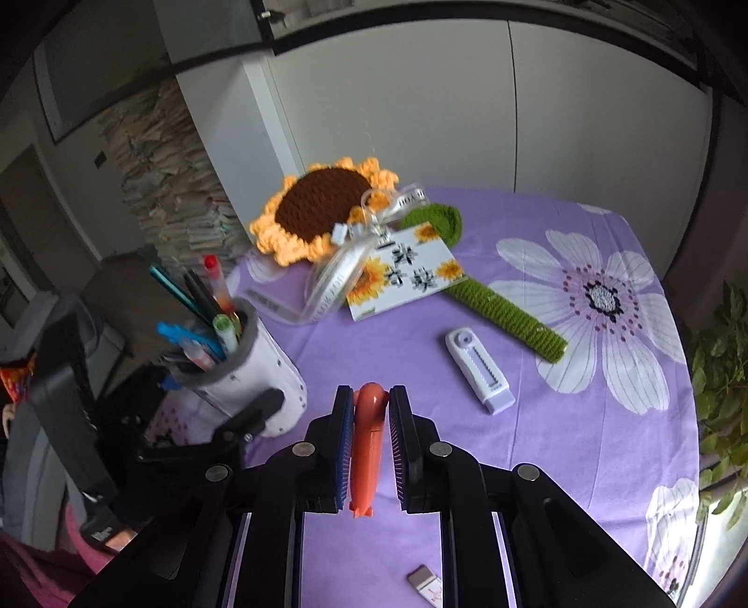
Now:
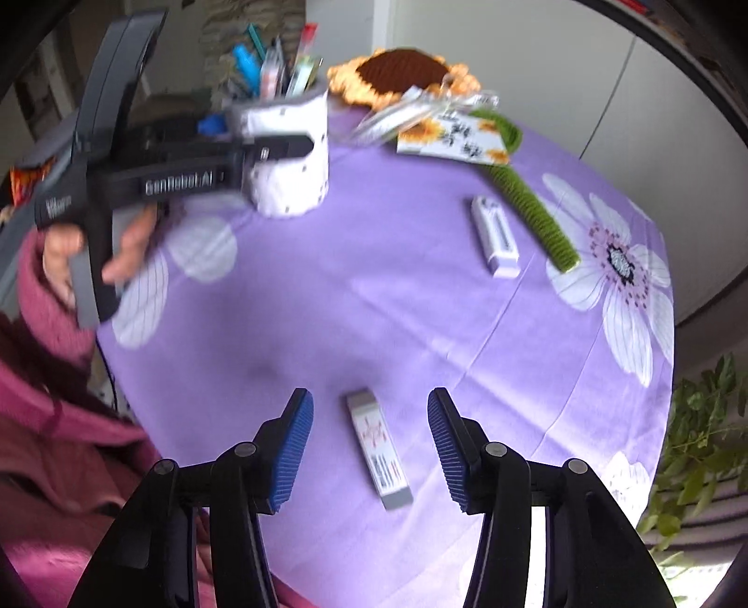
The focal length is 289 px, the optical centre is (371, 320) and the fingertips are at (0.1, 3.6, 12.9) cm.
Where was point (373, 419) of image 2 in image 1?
[435, 587]
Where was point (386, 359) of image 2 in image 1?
[428, 538]
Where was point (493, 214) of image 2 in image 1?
[471, 349]
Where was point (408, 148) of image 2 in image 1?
[362, 311]
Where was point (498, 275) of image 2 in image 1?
[497, 413]
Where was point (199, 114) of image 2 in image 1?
[157, 378]
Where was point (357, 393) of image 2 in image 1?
[416, 571]
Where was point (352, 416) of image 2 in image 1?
[418, 590]
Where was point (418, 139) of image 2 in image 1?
[367, 294]
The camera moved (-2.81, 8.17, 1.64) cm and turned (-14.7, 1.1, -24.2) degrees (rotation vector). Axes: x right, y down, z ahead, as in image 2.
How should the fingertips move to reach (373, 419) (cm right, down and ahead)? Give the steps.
In image 1: (435, 587)
Lens distortion: too large to triangulate
Depth by eye ≈ 14.0 cm
Right of the camera ≈ 0.1 cm
Down from the camera ≈ 5.0 cm
Offset = (right, down, depth) - fingertips = (0.1, 5.0, 14.0) - (0.1, 3.6, 12.9) = (0.0, 1.4, 1.1) cm
Would the fingertips close on that exact spot? maybe
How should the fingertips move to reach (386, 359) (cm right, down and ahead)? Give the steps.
In image 1: (428, 538)
Lens distortion: too large to triangulate
Depth by eye ≈ 16.3 cm
Right of the camera = (x - centre x) * depth / focal length = (386 - 371) * 16.3 / 289 = 0.8 cm
Down from the camera = (y - centre y) * depth / focal length = (359 - 320) * 16.3 / 289 = 2.2 cm
Offset = (right, down, depth) - fingertips = (0.8, 2.2, 16.3) - (0.1, 3.6, 12.9) = (0.7, -1.4, 3.4) cm
Would the fingertips close on that exact spot? no
